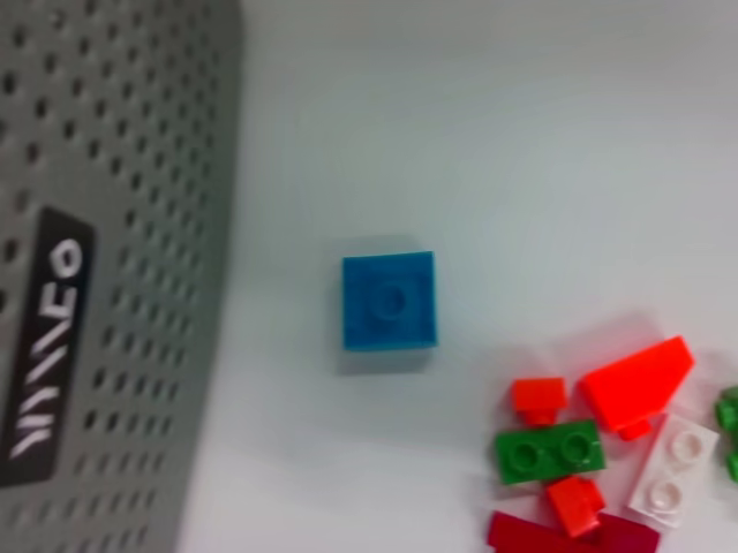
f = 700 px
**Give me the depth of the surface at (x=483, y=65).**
About 26.3 cm.

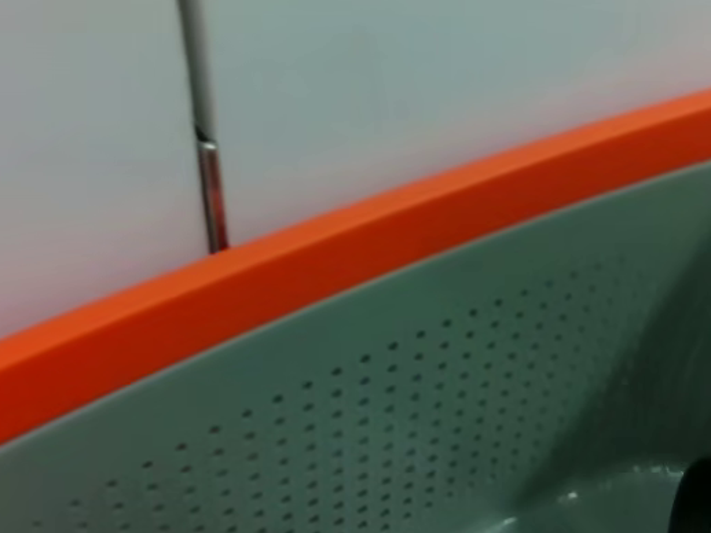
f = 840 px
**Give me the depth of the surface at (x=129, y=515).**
About 23.9 cm.

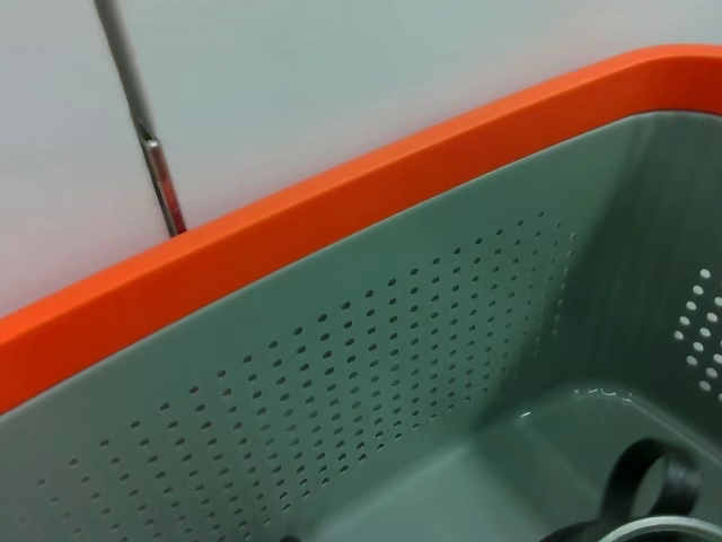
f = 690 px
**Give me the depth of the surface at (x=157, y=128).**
About 18.9 cm.

